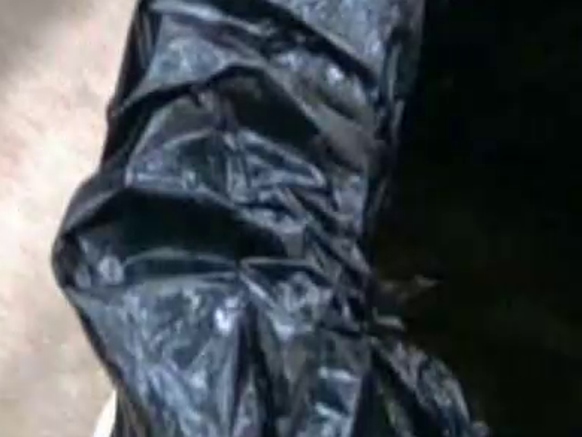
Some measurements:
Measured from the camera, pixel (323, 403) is 9.6 cm away.
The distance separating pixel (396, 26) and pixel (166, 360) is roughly 6.8 cm.
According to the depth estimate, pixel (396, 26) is 13.8 cm from the camera.
